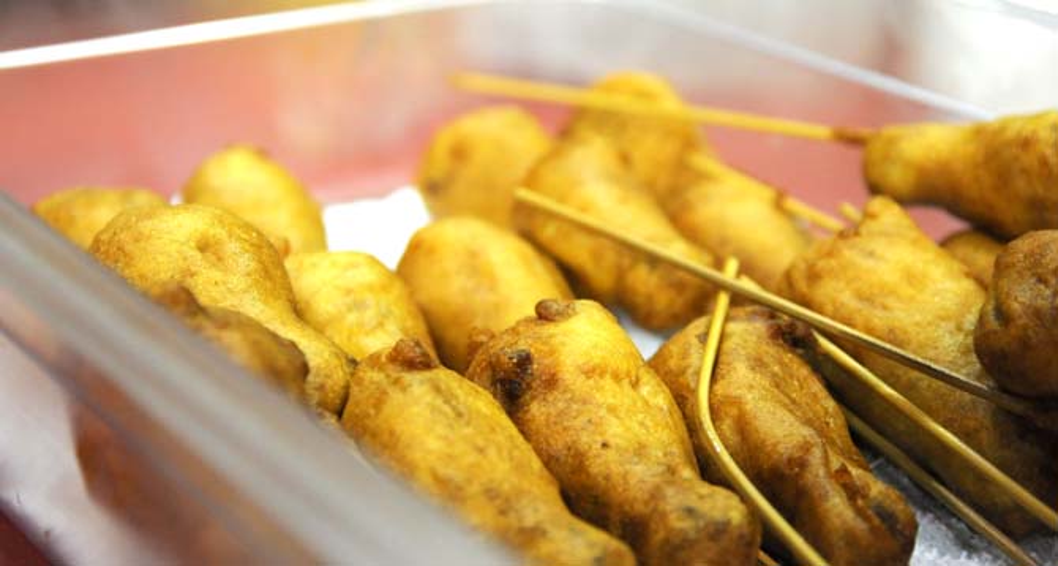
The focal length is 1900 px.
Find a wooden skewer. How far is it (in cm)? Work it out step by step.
Position in the image: (651, 108)
Edge pixels: (452, 79), (869, 136)
Span in pixels = √((869 - 452)² + (136 - 79)²) = 421 px
Physical span ≈ 12.5 cm
Distance from the camera = focal length × physical span / span in pixels = 1900 × 12.5 / 421 = 56.4 cm
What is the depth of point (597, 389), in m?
0.40
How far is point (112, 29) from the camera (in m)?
0.58
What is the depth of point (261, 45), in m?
0.60
